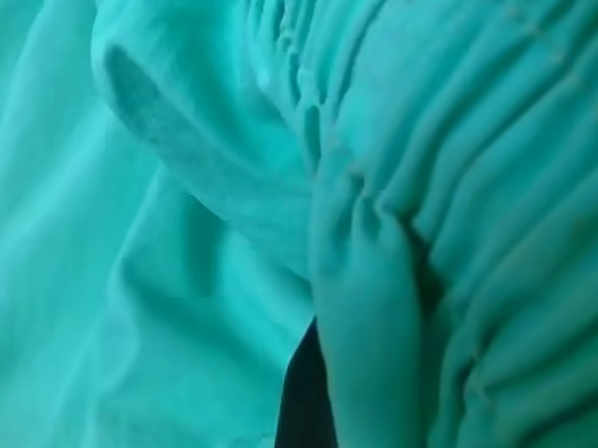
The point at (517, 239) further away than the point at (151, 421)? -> no
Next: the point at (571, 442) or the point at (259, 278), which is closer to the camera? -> the point at (571, 442)
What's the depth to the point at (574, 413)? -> 2.4 inches
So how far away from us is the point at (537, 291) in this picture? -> 2.6 inches
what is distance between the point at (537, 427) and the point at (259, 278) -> 2.2 inches
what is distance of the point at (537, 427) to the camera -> 2.5 inches
